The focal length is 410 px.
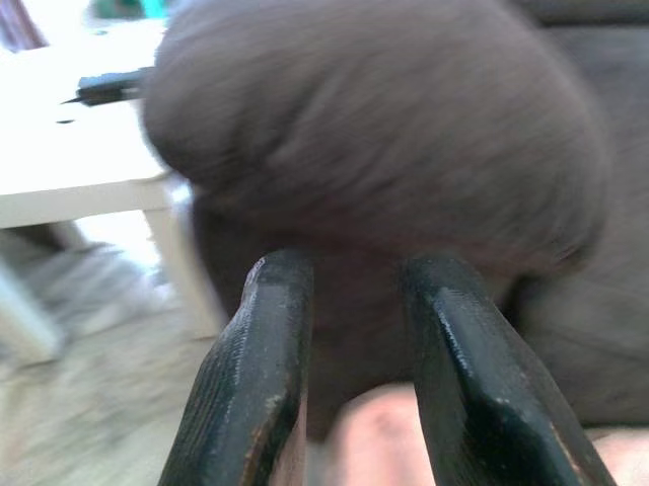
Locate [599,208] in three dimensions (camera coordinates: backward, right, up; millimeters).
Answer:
(-192, 129, 15)

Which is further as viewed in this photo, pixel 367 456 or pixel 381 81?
pixel 367 456

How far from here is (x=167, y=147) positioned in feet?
0.561

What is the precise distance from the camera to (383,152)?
0.161m

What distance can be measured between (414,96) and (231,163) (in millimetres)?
78

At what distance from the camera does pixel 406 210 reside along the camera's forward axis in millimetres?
174

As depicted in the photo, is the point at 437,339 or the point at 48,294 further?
the point at 48,294

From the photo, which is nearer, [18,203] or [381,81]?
[381,81]

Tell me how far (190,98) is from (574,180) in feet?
0.543

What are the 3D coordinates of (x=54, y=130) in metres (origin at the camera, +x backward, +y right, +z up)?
(-0.566, -0.378, 0.152)

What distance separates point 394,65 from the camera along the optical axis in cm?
15.6

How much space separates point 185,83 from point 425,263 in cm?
12.4

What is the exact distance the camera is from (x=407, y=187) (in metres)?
0.168

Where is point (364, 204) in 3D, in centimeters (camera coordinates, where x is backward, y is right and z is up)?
(-17.3, 1.6, 1.5)

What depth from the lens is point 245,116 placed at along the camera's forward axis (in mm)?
158

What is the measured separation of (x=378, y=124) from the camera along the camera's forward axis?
6.20 inches

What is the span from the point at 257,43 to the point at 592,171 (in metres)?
0.154

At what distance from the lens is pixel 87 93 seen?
0.632 metres

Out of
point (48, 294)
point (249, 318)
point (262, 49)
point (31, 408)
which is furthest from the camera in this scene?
point (48, 294)

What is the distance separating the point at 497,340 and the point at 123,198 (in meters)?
0.509

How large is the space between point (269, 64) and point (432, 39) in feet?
0.213

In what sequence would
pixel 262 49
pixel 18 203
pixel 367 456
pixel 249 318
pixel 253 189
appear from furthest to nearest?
pixel 18 203, pixel 367 456, pixel 253 189, pixel 262 49, pixel 249 318

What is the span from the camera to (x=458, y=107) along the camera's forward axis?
16.0 cm
